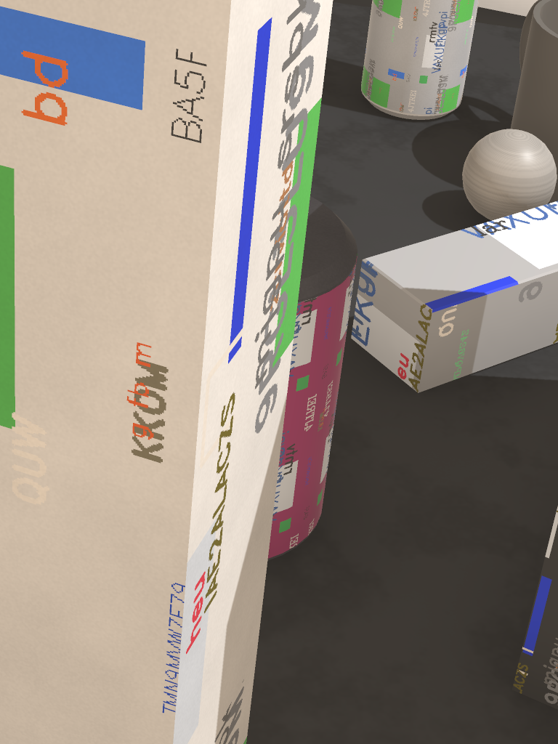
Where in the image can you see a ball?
[508, 174]

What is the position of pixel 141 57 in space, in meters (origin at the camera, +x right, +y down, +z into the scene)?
(-0.023, -0.052, 0.263)

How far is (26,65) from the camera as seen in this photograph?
10.67 inches

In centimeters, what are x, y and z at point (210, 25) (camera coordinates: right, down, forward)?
(-1.1, -5.6, 25.5)

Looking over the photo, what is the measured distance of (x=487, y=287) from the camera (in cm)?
61.2

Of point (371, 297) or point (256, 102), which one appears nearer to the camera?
point (256, 102)

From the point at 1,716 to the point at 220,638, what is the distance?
2.11 inches

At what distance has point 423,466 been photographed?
0.579 metres

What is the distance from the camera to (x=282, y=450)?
1.633ft

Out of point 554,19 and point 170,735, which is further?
point 554,19

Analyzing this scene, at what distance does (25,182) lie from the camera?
0.932 feet

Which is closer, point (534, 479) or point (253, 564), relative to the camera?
point (253, 564)

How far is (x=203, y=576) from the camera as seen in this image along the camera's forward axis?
0.334 m

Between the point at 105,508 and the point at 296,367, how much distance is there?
0.169 metres

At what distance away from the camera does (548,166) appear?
0.713 metres

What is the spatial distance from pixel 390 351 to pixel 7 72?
1.194 ft

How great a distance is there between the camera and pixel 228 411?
0.318 metres

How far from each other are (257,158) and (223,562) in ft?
0.330
